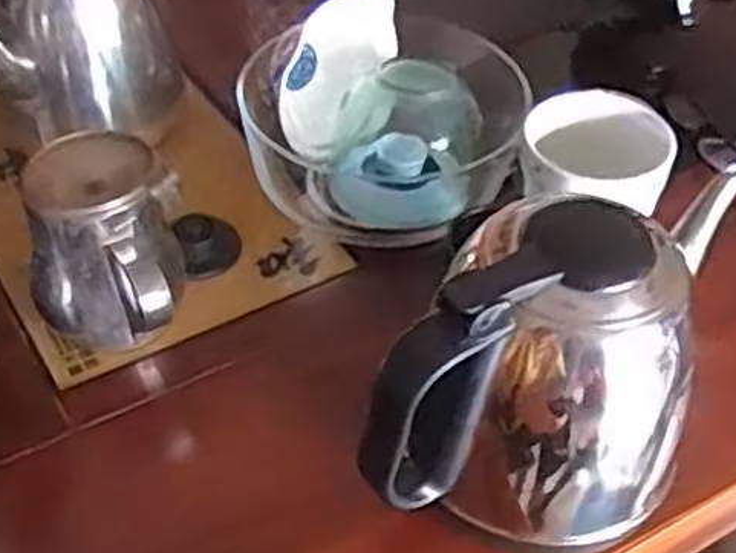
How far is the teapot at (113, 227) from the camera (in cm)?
52.3
